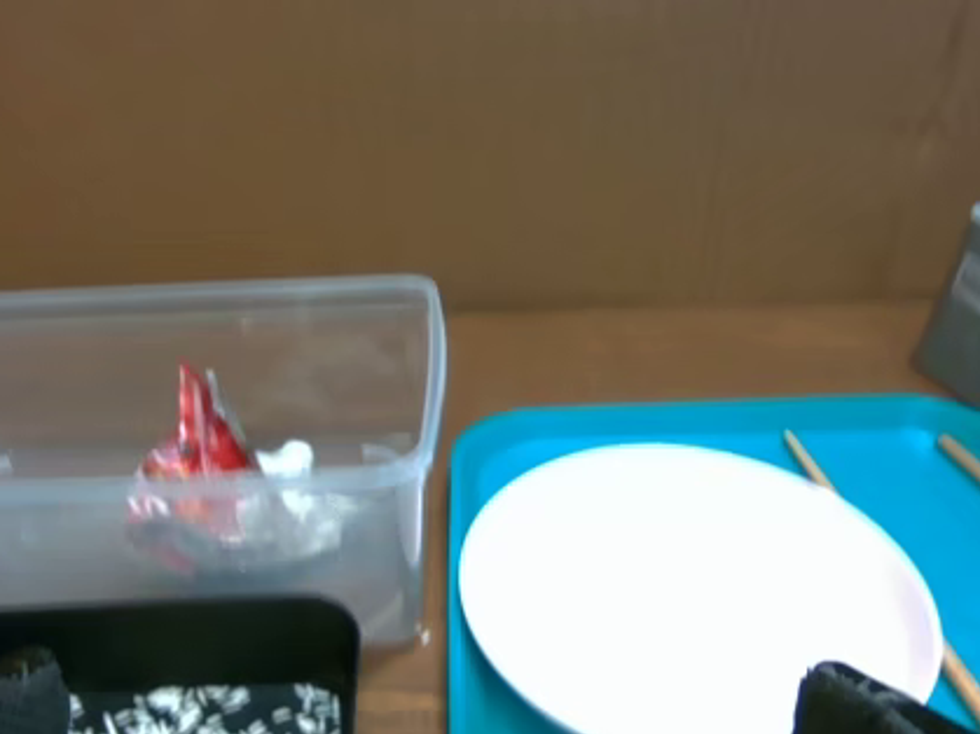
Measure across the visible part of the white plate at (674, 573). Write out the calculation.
True size ≈ 18.2 cm
Edges: (473, 633), (910, 564)
Size in the image = sqrt((910 - 473)^2 + (633 - 564)^2) = 442 px
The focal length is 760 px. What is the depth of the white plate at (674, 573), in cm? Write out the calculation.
Depth = focal length * true size / size in the image = 760 * 18.2 / 442 = 31.3 cm
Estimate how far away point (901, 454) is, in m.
0.415
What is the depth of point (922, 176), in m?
0.549
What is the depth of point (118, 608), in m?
0.281
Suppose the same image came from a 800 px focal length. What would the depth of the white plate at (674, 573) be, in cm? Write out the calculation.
Depth = focal length * true size / size in the image = 800 * 18.2 / 442 = 32.9 cm
